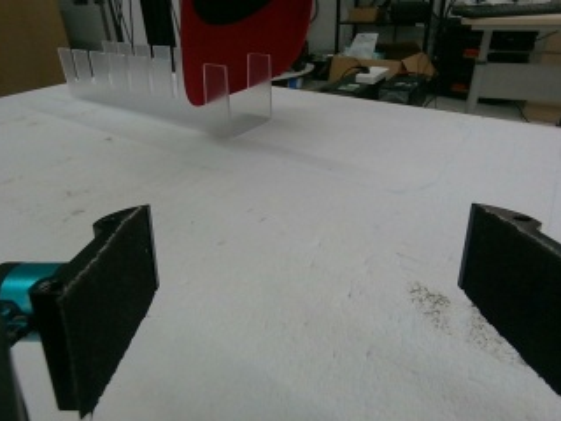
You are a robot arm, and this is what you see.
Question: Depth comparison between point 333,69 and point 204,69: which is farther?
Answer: My answer is point 333,69.

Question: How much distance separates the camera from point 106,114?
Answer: The camera is 45.4 centimetres from point 106,114.

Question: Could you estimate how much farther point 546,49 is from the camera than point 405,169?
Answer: 159.3 centimetres, approximately.

